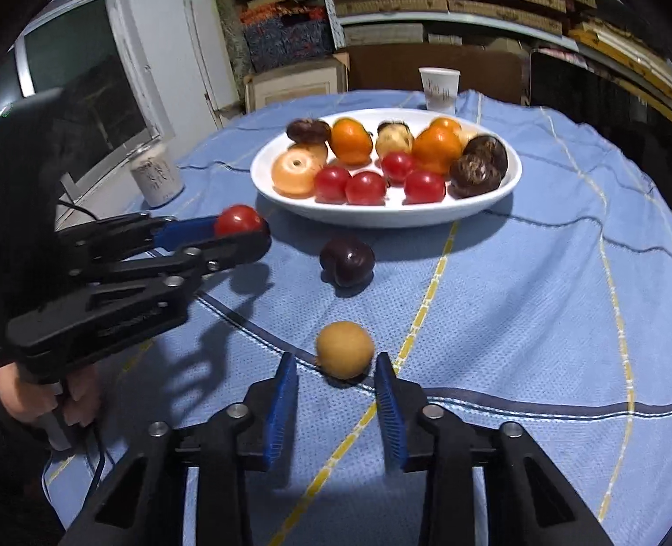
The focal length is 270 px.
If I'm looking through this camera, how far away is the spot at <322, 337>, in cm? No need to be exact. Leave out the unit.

12

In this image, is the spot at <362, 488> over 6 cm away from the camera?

yes

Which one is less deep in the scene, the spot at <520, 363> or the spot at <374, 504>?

spot at <374, 504>

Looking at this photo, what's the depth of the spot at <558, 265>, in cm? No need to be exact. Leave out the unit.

14

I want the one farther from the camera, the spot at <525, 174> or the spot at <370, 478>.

spot at <525, 174>

